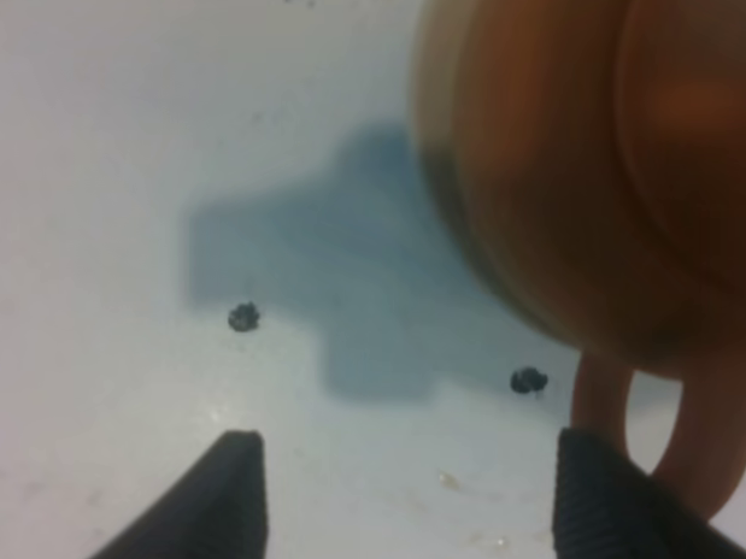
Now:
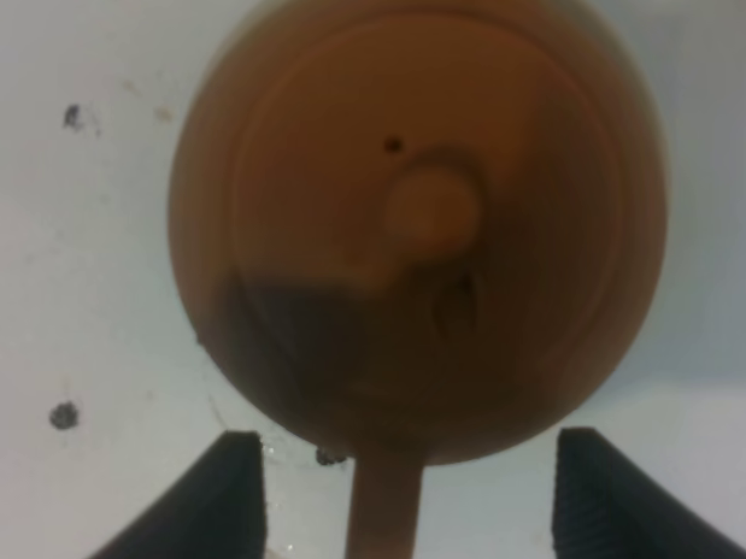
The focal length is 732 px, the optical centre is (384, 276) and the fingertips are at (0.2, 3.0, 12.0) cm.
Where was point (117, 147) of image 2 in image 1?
[332, 21]
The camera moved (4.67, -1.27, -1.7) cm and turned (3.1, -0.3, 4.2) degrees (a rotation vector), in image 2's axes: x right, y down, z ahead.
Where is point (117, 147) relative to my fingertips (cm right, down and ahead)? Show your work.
Same point in image 1: (332, 21)
Lens distortion: small
Corrected for the turn = (332, 21) rotated by (-3.1, 0.3, -4.2) degrees = (320, 69)
Parallax in x = 320 − 117 = 203 px
Pixels from centre = 320 − 384 = -64 px
Depth = (focal length × move right − pixels from centre × move ahead) ÷ parallax = (732 × 4.67 − (-64) × (-1.7)) ÷ 203 = (3418.44 − 108.8) ÷ 203 = 3309.64 ÷ 203 = 16.3 cm
Right of the camera = (x − centre x) × depth ÷ focal length = (117 − 384) × 16.3 ÷ 732 = -5.9 cm
Down from the camera = (y − centre y) × depth ÷ focal length = (147 − 276) × 16.3 ÷ 732 = -2.9 cm
From the fingertips = (right, down, depth) − fingertips = (-5.9, -2.9, 16.3) − (0.2, 3.0, 12.0) = (-6.1, -5.9, 4.3) cm
Between the fingers? no
